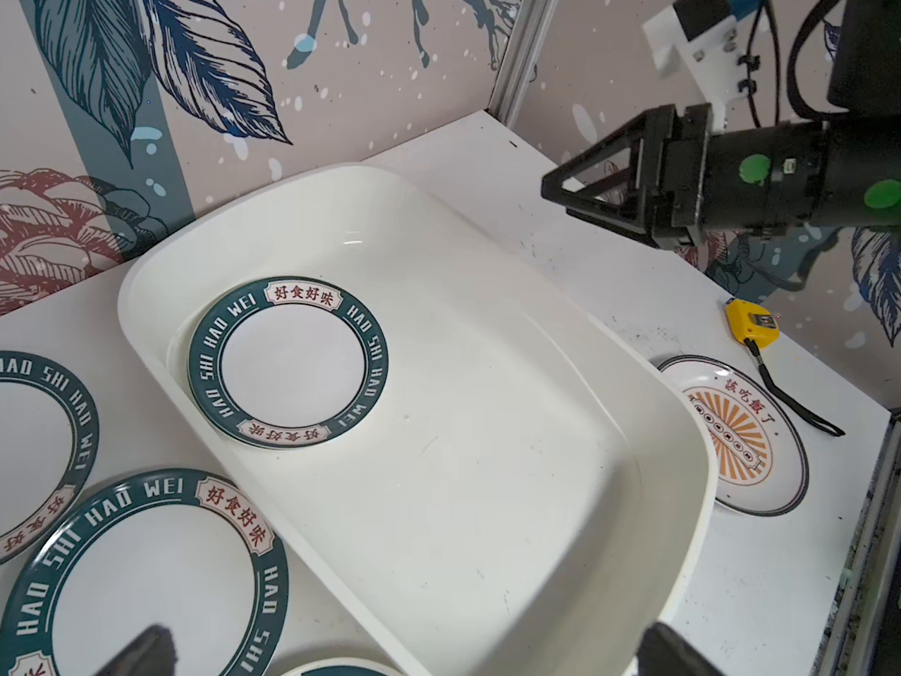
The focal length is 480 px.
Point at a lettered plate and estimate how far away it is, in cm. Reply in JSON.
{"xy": [165, 552], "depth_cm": 35.7}
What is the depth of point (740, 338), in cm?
60.7
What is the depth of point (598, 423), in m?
0.482
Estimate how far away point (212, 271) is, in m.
0.454
